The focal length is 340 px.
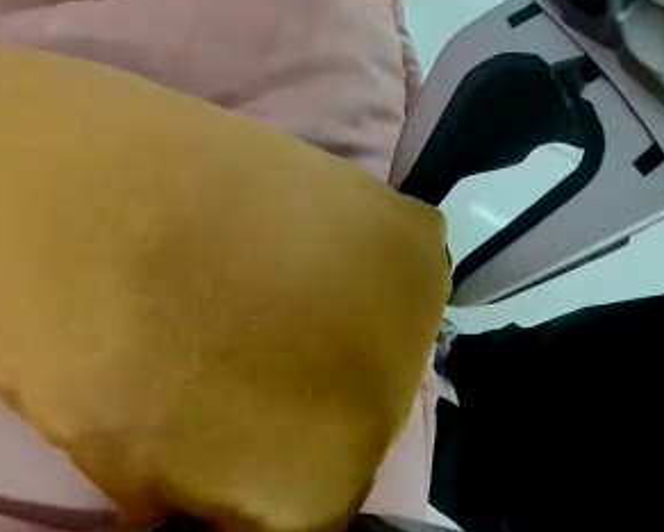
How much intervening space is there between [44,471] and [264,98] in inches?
9.61

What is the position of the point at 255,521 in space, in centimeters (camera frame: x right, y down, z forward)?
(-1.9, 6.9, 7.5)

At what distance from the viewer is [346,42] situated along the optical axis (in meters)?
0.23

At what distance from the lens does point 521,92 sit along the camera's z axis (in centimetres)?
13.1

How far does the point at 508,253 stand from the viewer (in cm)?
12.5

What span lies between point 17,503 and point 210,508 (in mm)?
116

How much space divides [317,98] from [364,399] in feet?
0.62

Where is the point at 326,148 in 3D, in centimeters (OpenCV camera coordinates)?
(-0.2, -7.1, 21.3)

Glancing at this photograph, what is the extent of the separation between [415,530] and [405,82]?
0.946 ft

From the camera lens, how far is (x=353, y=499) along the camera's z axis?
0.291ft

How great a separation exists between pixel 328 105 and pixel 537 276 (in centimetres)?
16.2

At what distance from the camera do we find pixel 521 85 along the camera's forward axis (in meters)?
0.13

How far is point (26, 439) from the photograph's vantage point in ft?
0.36

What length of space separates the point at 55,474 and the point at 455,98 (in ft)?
0.79

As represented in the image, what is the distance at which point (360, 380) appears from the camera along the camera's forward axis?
0.10m

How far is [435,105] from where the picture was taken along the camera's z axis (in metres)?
0.14

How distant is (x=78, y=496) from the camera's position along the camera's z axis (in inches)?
4.14

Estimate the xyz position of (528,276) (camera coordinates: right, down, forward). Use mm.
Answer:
(71, 1, 121)
